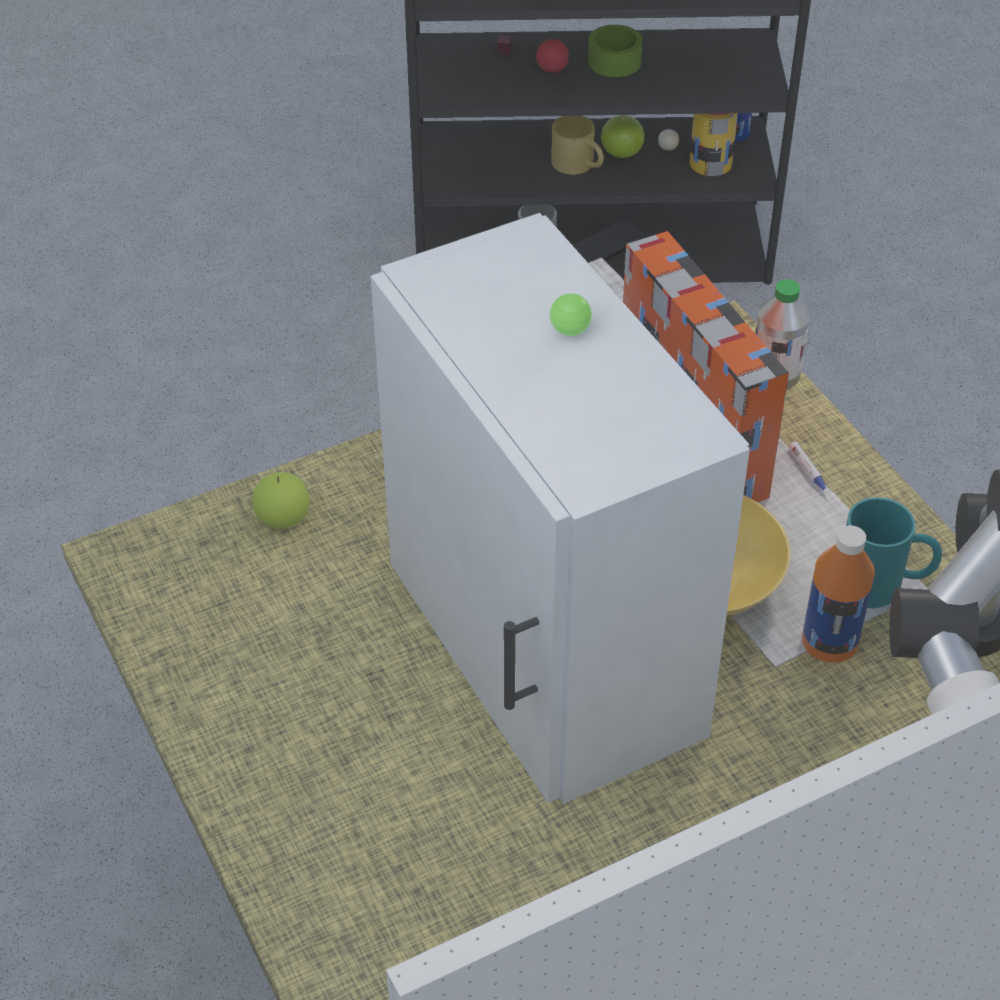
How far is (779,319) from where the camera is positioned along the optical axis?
7.366ft

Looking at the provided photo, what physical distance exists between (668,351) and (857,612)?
1.365 feet

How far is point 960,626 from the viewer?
1.75 meters

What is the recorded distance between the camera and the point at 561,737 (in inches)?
71.46

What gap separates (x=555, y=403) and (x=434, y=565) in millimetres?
347

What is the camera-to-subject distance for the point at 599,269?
248.3 cm

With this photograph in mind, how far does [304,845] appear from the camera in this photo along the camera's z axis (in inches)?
73.16

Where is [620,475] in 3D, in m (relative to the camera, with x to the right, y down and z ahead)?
(0.107, -0.022, 1.609)

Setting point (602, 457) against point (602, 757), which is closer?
point (602, 457)

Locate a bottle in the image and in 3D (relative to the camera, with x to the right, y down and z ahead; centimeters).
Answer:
[838, 598], at (36.2, 10.5, 193.8)

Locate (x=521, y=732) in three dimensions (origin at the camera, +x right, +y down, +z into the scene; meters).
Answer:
(0.022, 0.242, 1.884)

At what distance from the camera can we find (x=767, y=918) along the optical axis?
1283mm

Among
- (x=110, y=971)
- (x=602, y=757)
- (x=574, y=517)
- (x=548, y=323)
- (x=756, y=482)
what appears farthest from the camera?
(x=110, y=971)

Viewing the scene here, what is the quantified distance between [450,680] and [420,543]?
0.16 meters

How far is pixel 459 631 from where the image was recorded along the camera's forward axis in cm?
195.8

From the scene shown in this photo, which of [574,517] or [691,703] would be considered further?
[691,703]

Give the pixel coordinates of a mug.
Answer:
[895, 544]

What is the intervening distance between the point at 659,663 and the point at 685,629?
0.152 feet

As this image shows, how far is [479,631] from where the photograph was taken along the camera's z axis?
189.2 centimetres
